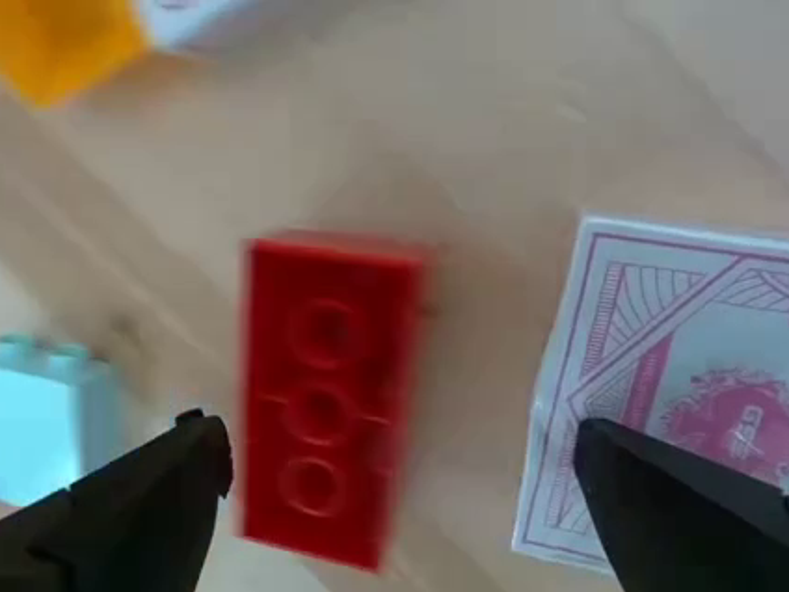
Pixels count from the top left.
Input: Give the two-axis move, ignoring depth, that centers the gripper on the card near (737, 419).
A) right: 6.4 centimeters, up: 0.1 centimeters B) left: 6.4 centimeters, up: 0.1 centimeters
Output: A
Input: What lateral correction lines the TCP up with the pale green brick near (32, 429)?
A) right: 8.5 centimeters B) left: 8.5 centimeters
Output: B
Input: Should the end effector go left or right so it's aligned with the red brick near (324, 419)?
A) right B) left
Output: B
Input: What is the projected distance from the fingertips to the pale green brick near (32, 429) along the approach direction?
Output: 3.0 centimeters
